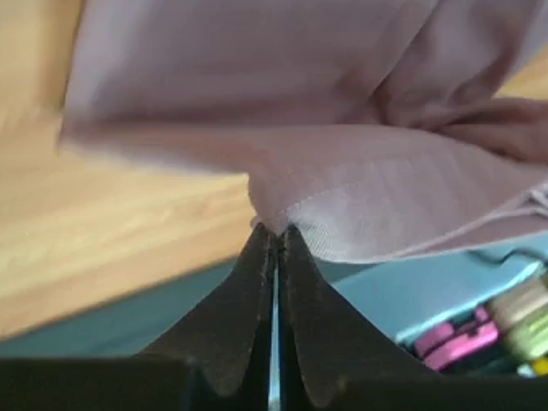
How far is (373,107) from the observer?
0.274m

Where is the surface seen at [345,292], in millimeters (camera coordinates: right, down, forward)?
(63, 75, 571)

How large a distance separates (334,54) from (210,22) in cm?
6.2

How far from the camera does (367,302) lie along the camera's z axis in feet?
2.094

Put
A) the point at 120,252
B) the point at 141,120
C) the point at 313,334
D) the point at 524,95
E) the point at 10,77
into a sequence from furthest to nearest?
1. the point at 524,95
2. the point at 120,252
3. the point at 141,120
4. the point at 10,77
5. the point at 313,334

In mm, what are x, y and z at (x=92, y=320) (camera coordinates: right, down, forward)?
(-102, 64, 368)

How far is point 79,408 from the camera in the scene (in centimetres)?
3.3

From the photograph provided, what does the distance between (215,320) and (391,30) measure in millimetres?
181

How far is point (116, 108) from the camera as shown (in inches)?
8.24

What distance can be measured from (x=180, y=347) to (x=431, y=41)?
0.678 ft

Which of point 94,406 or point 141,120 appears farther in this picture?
point 141,120

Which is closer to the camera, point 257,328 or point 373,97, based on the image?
point 257,328

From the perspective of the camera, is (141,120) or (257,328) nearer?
(257,328)

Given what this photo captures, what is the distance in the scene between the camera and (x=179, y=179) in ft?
0.911

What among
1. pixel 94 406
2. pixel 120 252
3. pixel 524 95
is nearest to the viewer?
pixel 94 406

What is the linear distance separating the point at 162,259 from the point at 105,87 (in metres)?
0.160

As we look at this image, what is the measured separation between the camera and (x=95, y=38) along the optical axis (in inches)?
7.04

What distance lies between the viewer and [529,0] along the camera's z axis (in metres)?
0.262

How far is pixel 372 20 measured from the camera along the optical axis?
230 millimetres

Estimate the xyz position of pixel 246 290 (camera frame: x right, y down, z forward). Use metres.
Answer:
(-0.004, 0.013, 0.100)

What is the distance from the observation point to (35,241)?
0.881 feet

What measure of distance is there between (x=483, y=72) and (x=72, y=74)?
0.614ft

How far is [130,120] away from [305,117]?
0.076 m
